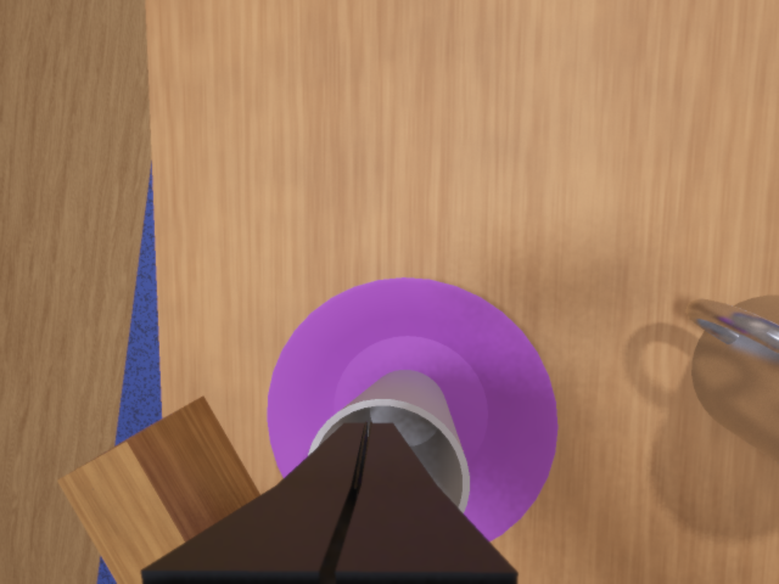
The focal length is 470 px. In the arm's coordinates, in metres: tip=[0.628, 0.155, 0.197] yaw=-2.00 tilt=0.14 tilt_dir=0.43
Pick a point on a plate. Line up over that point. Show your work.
Plate: pixel (440, 348)
Where the gripper would land: (414, 336)
Gap right in the picture ≈ 0.015 m
Gap up in the picture ≈ -0.006 m
Picture right, in the arm's axes = (cos(yaw), sin(yaw)) = (cos(-2.00), sin(-2.00)) = (-0.416, -0.909)
Picture up, in the arm's axes = (-sin(yaw), cos(yaw)) = (0.909, -0.416)
Move = gap right · picture right + gap up · picture up = 0.015 · (-0.416, -0.909) + (-0.006) · (0.909, -0.416) = (-0.012, -0.011) m
Goal = tip + move = (0.628, 0.155) + (-0.012, -0.011) = (0.616, 0.144) m
Distance to move = √((-0.012)² + (-0.011)²) = 0.016 m
Lined up before the move (within 0.02 m)? 0.016 < 0.02, so yes
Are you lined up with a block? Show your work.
Block: pixel (158, 489)
Where the gripper would land: (414, 336)
Gap right in the picture ≈ -0.130 m
Gap up in the picture ≈ -0.068 m
Picture right, in the arm's axes = (cos(yaw), sin(yaw)) = (cos(-2.00), sin(-2.00)) = (-0.416, -0.909)
Picture up, in the arm's axes = (-sin(yaw), cos(yaw)) = (0.909, -0.416)
Move = gap right · picture right + gap up · picture up = -0.130 · (-0.416, -0.909) + (-0.068) · (0.909, -0.416) = (-0.008, 0.146) m
Goal = tip + move = (0.628, 0.155) + (-0.008, 0.146) = (0.620, 0.301) m
Distance to move = √((-0.008)² + 0.146²) = 0.146 m
Lined up (within 0.02 m)? 0.146 ≥ 0.02, so no
